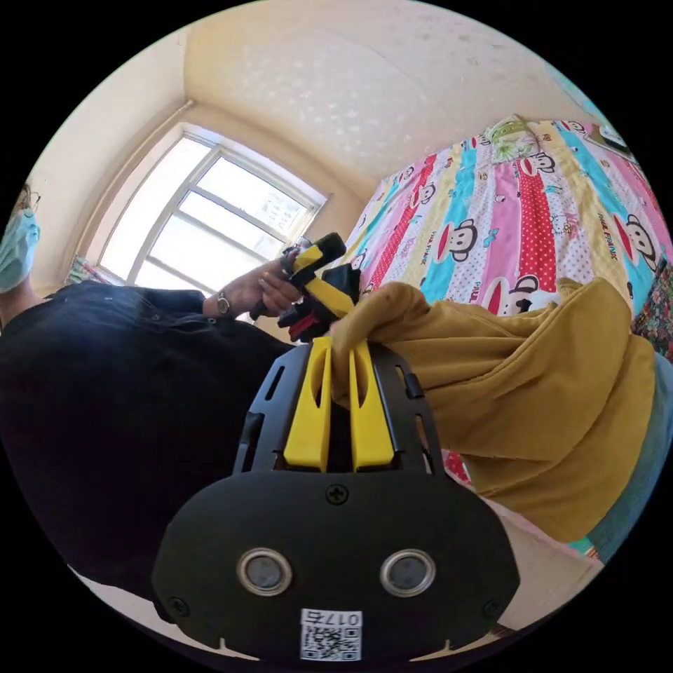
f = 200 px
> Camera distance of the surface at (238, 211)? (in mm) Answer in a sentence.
Looking through the camera, the surface at (238, 211) is about 1513 mm away.
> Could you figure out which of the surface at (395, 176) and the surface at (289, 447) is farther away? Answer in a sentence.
Out of the surface at (395, 176) and the surface at (289, 447), the one further from the camera is the surface at (395, 176).
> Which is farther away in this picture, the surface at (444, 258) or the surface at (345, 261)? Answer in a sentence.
Of the surface at (444, 258) and the surface at (345, 261), the more distant from the viewpoint is the surface at (345, 261).
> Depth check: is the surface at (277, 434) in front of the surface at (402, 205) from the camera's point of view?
Yes
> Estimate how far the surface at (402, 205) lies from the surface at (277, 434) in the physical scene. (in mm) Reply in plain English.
Straight-line distance, the surface at (277, 434) to the surface at (402, 205): 1258 mm.
